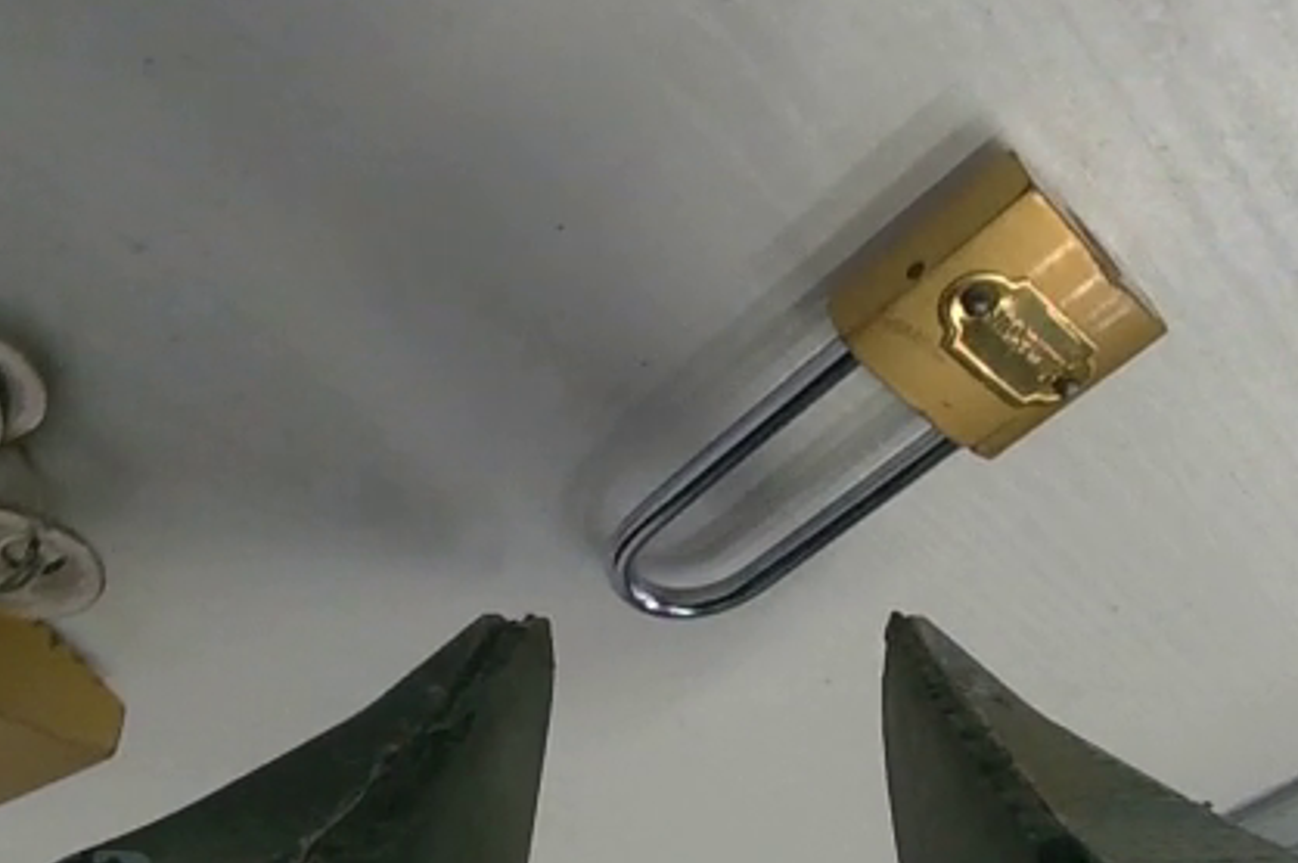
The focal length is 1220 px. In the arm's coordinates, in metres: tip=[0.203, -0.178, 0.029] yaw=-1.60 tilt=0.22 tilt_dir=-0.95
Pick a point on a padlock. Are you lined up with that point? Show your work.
Padlock: pixel (995, 315)
Where the gripper would land: (688, 532)
Gap right in the picture: about 0.033 m
Gap up in the picture: about 0.039 m
Picture right, in the arm's axes = (cos(yaw), sin(yaw)) = (cos(-1.60), sin(-1.60)) = (-0.029, -1.000)
Picture up, in the arm's axes = (-sin(yaw), cos(yaw)) = (1.000, -0.029)
Move = gap right * picture right + gap up * picture up = 0.033 * (-0.029, -1.000) + 0.039 * (1.000, -0.029) = (0.038, -0.034) m
New position = tip + move = (0.203, -0.178) + (0.038, -0.034) = (0.241, -0.212) m
Length of the move = sqrt(0.038^2 + (-0.034)^2) = 0.051 m
Lined up (within 0.02 m)? 0.051 >= 0.02, so no
